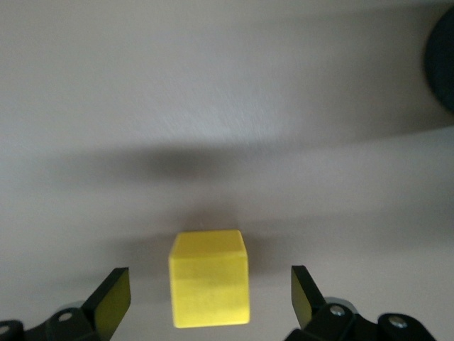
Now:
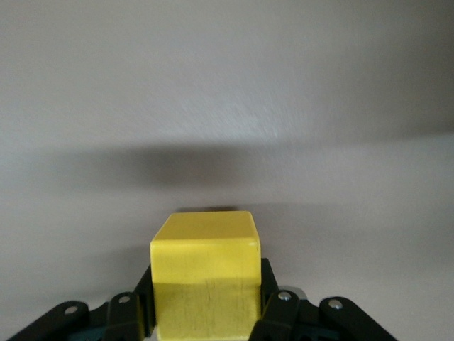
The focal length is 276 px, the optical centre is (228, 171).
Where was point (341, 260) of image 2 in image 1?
[310, 247]
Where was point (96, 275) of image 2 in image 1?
[95, 269]
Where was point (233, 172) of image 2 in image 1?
[212, 174]
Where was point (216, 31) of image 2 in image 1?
[193, 52]
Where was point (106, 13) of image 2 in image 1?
[95, 39]
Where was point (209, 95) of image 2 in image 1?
[189, 108]
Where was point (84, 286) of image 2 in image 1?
[85, 279]
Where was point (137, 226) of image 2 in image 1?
[130, 225]
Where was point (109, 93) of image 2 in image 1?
[101, 109]
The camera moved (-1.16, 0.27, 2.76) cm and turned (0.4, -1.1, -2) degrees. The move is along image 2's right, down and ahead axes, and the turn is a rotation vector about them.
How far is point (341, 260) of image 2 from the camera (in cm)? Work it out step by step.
Match in image 1: (310, 247)
Lens distortion: small
Corrected for the turn = (310, 247) rotated by (-0.4, 1.1, 2) degrees = (313, 252)
Parallax in x = 313 - 341 = -28 px
Pixels from centre = 313 - 228 = 85 px
Depth = (focal length × move right - pixels from centre × move ahead) / parallax = (276 × (-1.16) - 85 × 2.76) / (-28) = (-320.16 - 234.6) / (-28) = -554.76 / (-28) = 19.8 cm
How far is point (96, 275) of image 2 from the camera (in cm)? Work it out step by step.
Match in image 1: (95, 269)
Lens distortion: small
Corrected for the turn = (95, 269) rotated by (-0.4, 1.1, 2) degrees = (98, 266)
Parallax in y = 266 - 275 = -9 px, too small to triangulate
Estimated depth ≈ 19.0 cm
